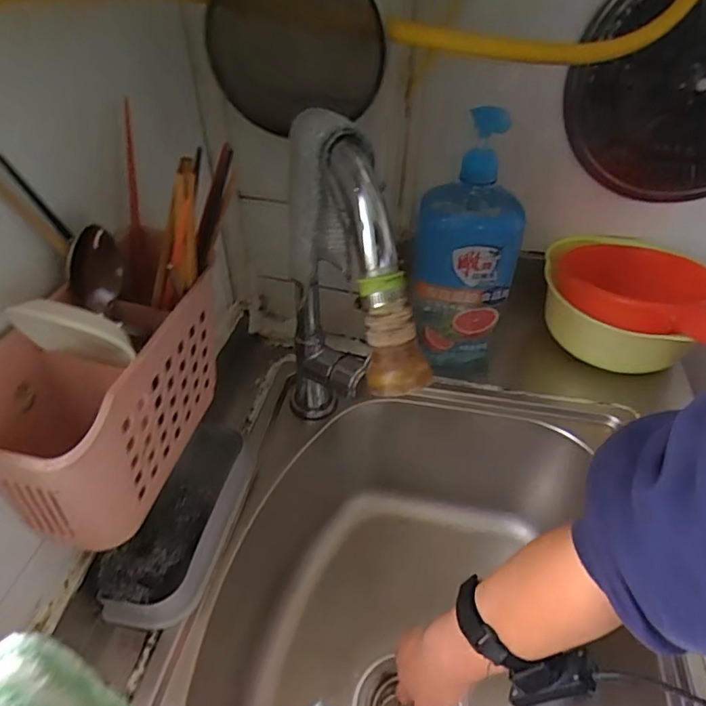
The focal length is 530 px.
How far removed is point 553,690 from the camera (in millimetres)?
395

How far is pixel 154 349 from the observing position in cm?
32.3

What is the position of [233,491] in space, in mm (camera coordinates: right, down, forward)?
(-114, 132, 503)

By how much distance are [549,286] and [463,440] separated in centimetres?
22.3

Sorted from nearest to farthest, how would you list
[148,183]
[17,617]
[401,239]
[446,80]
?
[17,617], [148,183], [446,80], [401,239]

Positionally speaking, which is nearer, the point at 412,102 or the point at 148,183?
the point at 148,183

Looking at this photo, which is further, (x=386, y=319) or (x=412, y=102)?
(x=412, y=102)

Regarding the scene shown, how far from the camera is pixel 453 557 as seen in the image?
2.213ft

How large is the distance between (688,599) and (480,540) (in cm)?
43.0

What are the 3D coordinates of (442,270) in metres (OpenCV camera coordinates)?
(0.098, -0.091, 0.583)

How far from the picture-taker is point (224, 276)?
619 mm

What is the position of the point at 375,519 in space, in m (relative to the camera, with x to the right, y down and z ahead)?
(0.030, 0.217, 0.691)

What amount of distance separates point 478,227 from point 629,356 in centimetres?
25.3

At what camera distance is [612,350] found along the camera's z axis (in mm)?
607

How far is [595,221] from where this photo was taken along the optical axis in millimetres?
704

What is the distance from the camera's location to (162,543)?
0.400 m

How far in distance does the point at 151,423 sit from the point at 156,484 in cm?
5.5

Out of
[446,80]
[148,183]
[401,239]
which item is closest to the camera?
[148,183]

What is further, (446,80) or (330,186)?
(446,80)

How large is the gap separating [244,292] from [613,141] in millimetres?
474

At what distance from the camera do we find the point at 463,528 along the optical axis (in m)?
0.686

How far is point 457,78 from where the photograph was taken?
52.8 cm

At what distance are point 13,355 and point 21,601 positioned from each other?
181 millimetres
